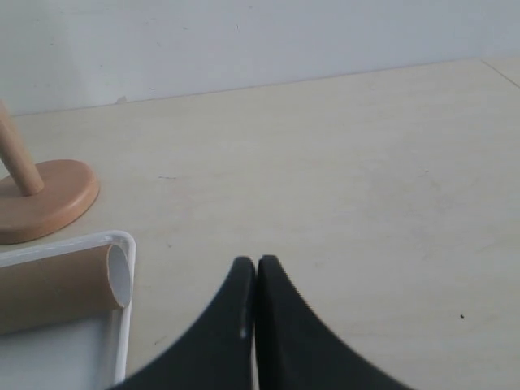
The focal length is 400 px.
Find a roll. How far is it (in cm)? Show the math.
Position in the image: (82, 283)
Opposite edges: (55, 256), (68, 320)
Apparent size = sqrt((68 - 55)^2 + (320 - 256)^2) = 65 px
Actual size ≈ 4.9 cm
Depth = focal length * actual size / apparent size = 400 * 4.9 / 65 = 30.2 cm
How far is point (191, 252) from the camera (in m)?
0.38
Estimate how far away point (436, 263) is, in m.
0.33
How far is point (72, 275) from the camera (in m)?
0.29
